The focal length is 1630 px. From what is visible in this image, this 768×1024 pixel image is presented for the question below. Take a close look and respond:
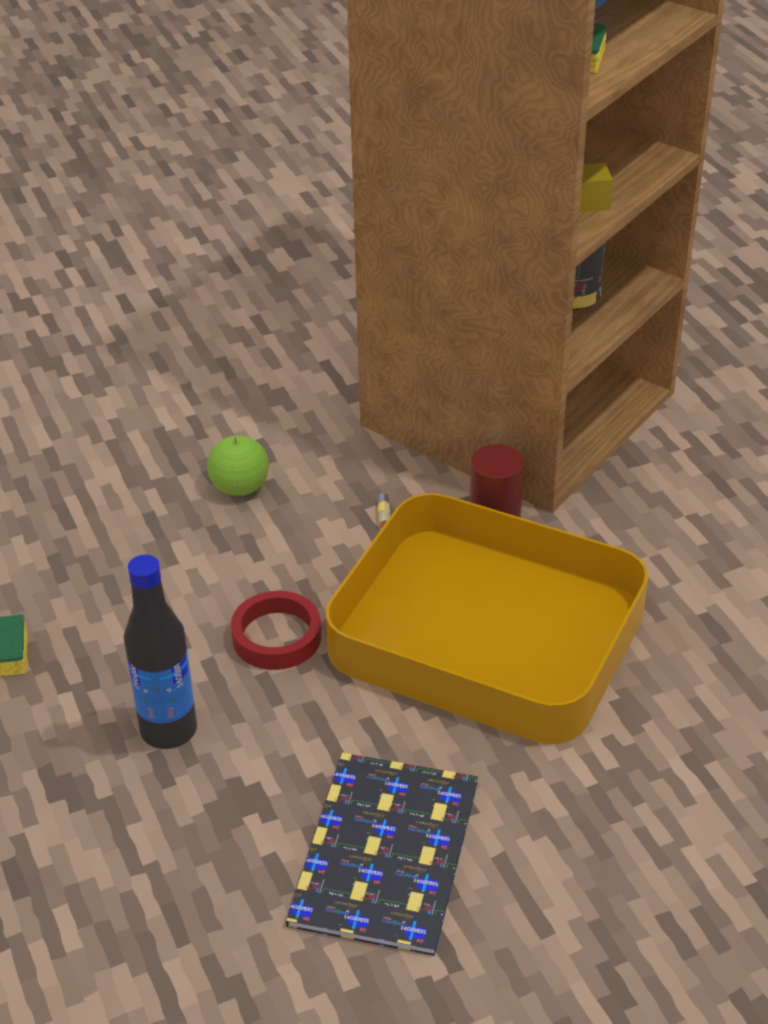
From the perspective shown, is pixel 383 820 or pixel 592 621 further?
pixel 592 621

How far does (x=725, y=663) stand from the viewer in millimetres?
1753

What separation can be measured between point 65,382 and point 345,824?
0.832 metres

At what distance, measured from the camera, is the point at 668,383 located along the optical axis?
6.870ft

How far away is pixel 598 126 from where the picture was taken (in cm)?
193.0

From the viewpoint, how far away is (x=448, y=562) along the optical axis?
1.874 meters

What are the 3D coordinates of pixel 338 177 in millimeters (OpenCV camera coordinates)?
(-71, -522, 2543)

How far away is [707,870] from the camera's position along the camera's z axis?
1551mm

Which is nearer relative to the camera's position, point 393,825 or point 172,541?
point 393,825

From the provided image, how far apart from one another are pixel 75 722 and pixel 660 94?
959mm

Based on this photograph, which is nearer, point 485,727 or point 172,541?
point 485,727

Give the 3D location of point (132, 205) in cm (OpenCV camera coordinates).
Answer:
(-38.4, -46.8, 248.9)

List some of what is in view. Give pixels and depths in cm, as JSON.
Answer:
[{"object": "book", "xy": [384, 854], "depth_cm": 155.8}, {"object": "battery", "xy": [383, 509], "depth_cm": 192.9}]

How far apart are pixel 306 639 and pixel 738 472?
59.8 centimetres

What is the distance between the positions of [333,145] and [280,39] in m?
0.403

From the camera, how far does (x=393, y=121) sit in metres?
1.754

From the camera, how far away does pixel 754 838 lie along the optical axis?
1.578 meters

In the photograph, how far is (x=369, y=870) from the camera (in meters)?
1.544
